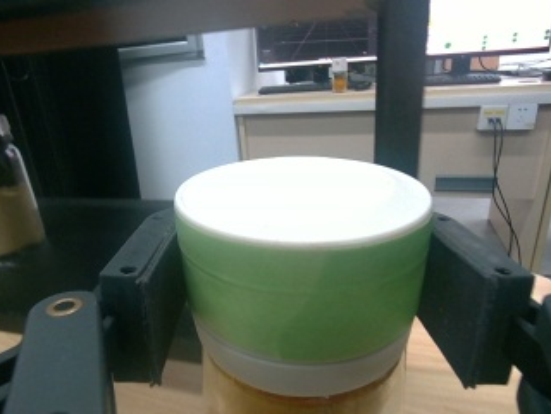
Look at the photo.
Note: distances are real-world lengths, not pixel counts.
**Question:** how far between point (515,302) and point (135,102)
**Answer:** approx. 72.7 inches

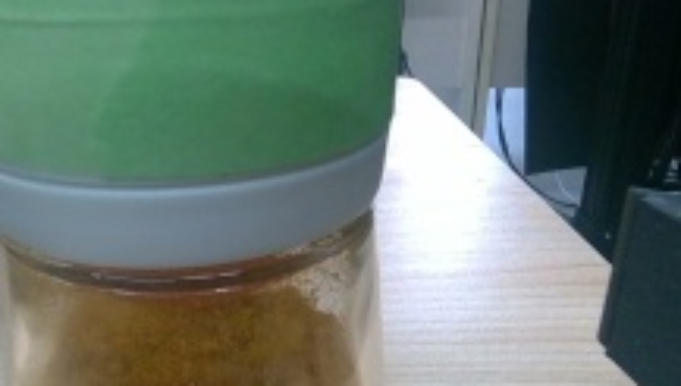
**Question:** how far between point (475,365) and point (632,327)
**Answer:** approx. 5.9 inches

